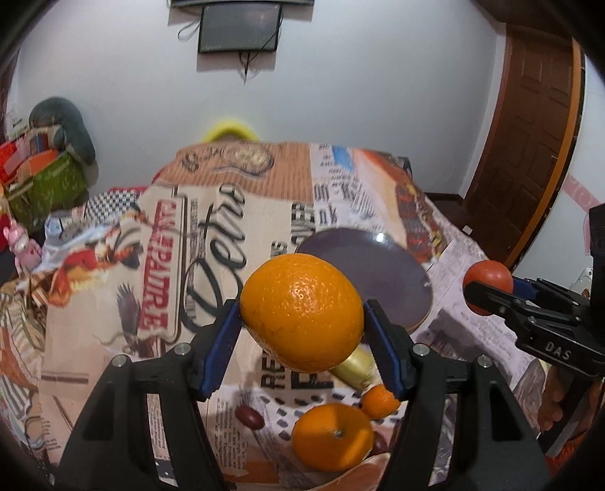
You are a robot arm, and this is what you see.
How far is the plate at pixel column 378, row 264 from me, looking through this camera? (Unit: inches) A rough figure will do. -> 13 inches
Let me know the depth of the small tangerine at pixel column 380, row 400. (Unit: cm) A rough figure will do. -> 16 centimeters
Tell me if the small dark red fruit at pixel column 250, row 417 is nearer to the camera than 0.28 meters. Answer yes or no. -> yes
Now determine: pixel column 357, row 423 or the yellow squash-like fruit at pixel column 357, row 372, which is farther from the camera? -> the yellow squash-like fruit at pixel column 357, row 372
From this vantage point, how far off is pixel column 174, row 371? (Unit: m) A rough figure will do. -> 0.06 meters
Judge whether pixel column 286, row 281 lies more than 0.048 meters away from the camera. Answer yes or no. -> yes
